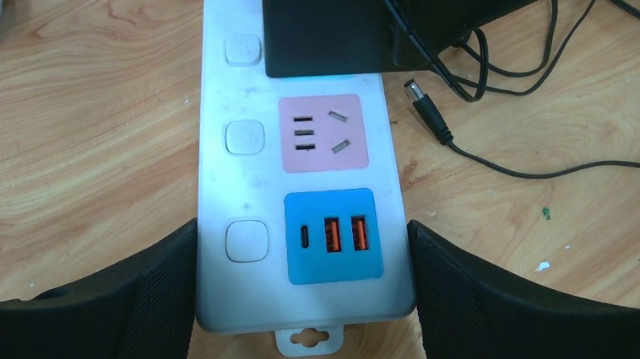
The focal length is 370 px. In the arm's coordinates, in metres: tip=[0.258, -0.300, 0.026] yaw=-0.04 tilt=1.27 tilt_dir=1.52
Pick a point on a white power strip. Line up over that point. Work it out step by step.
White power strip: pixel (305, 260)
Where the gripper would land: (311, 227)
Gap right in the picture ~ -0.002 m
Gap up in the picture ~ -0.016 m
Picture right, in the arm's axes = (cos(yaw), sin(yaw)) = (cos(-0.04), sin(-0.04)) = (0.999, -0.040)
Picture up, in the arm's axes = (-sin(yaw), cos(yaw)) = (0.040, 0.999)
Move = gap right * picture right + gap up * picture up = -0.002 * (0.999, -0.040) + (-0.016) * (0.040, 0.999) = (-0.003, -0.016) m
Target = tip + move = (0.258, -0.300) + (-0.003, -0.016) = (0.255, -0.316) m
Distance to move = sqrt((-0.003)**2 + (-0.016)**2) = 0.016 m
Lined up already (within 0.02 m)? 0.016 < 0.02, so yes
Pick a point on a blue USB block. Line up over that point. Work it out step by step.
Blue USB block: pixel (332, 228)
Where the gripper would land: (311, 227)
Gap right in the picture ~ 0.007 m
Gap up in the picture ~ -0.005 m
Picture right, in the arm's axes = (cos(yaw), sin(yaw)) = (cos(-0.04), sin(-0.04)) = (0.999, -0.040)
Picture up, in the arm's axes = (-sin(yaw), cos(yaw)) = (0.040, 0.999)
Move = gap right * picture right + gap up * picture up = 0.007 * (0.999, -0.040) + (-0.005) * (0.040, 0.999) = (0.007, -0.005) m
Target = tip + move = (0.258, -0.300) + (0.007, -0.005) = (0.265, -0.305) m
Distance to move = sqrt(0.007**2 + (-0.005)**2) = 0.009 m
Lined up already (within 0.02 m)? 0.009 < 0.02, so yes
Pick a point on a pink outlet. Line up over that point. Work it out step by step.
Pink outlet: pixel (320, 120)
Where the gripper would land: (311, 227)
Gap right in the picture ~ 0.002 m
Gap up in the picture ~ 0.039 m
Picture right, in the arm's axes = (cos(yaw), sin(yaw)) = (cos(-0.04), sin(-0.04)) = (0.999, -0.040)
Picture up, in the arm's axes = (-sin(yaw), cos(yaw)) = (0.040, 0.999)
Move = gap right * picture right + gap up * picture up = 0.002 * (0.999, -0.040) + 0.039 * (0.040, 0.999) = (0.004, 0.039) m
Target = tip + move = (0.258, -0.300) + (0.004, 0.039) = (0.262, -0.261) m
Distance to move = sqrt(0.004**2 + 0.039**2) = 0.039 m
Lined up already (within 0.02 m)? 0.039 >= 0.02, so no
